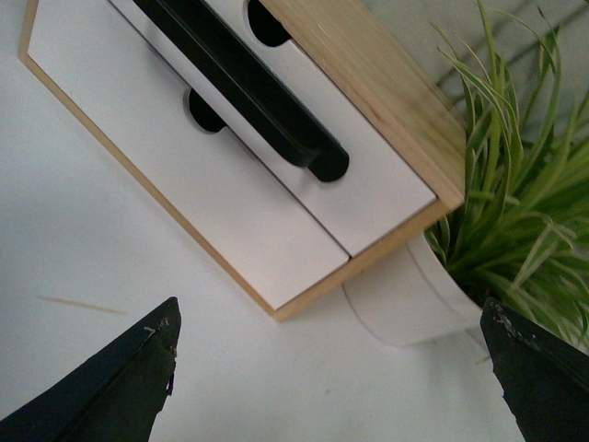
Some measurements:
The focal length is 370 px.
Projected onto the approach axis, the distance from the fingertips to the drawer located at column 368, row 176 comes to 16 centimeters.
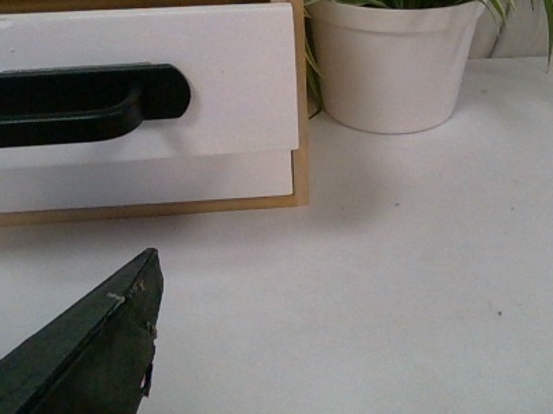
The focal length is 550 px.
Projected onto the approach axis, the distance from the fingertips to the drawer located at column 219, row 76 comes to 17 centimeters.
